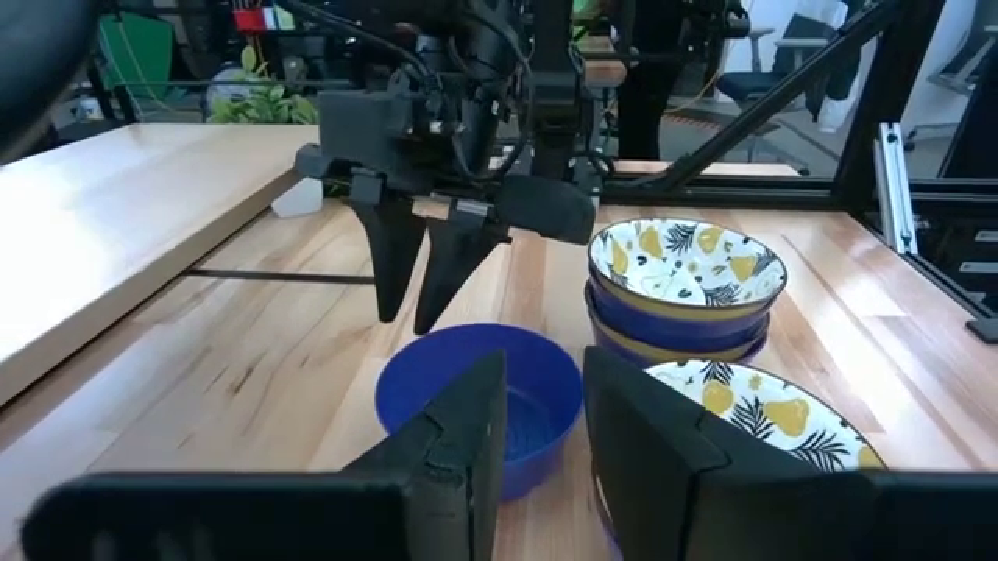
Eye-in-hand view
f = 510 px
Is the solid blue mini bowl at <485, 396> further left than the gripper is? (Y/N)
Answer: Y
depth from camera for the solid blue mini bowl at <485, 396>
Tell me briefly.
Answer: The depth is 3.1 in.
